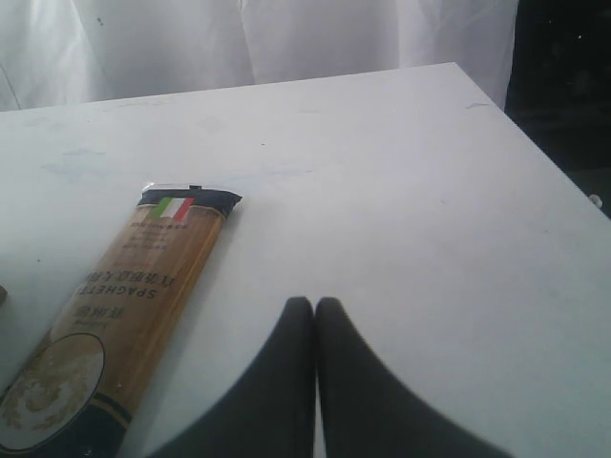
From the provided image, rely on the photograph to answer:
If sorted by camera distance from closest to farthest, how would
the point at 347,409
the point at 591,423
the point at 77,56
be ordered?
the point at 347,409 < the point at 591,423 < the point at 77,56

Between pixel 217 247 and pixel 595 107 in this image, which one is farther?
pixel 595 107

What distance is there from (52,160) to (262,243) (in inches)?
12.45

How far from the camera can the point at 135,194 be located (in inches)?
19.19

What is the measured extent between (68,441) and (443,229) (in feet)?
1.011

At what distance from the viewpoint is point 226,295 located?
0.361 m

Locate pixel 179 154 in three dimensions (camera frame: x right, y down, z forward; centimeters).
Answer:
(-14.6, -6.5, 55.1)

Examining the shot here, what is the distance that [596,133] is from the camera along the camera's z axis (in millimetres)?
2011

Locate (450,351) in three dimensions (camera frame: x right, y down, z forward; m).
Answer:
(0.095, 0.092, 0.306)

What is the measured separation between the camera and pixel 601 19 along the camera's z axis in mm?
1996

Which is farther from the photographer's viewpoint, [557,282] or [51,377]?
[557,282]

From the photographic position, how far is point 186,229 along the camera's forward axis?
38.7cm

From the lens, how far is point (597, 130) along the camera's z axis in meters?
2.031

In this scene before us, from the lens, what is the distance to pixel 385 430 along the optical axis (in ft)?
0.205

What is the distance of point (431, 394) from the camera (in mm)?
284

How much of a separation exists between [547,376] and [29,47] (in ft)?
2.689

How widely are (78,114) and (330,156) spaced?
386 mm

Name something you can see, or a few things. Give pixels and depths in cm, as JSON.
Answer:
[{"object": "packet", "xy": [135, 305], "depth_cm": 31.5}]
